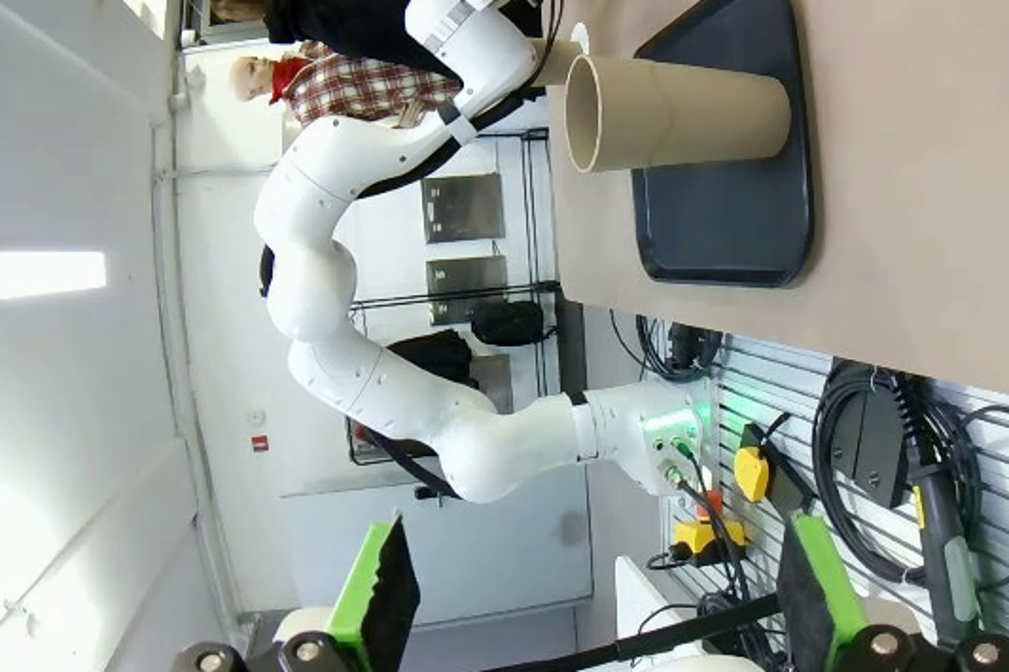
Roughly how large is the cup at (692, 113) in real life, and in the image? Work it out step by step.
Real size ≈ 17.2 cm
Edge pixels: (566, 113), (790, 113)
Apparent size = 790 - 566 = 224 px
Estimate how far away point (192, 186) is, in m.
3.900
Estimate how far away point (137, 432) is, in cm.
310.6
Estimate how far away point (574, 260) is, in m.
1.090
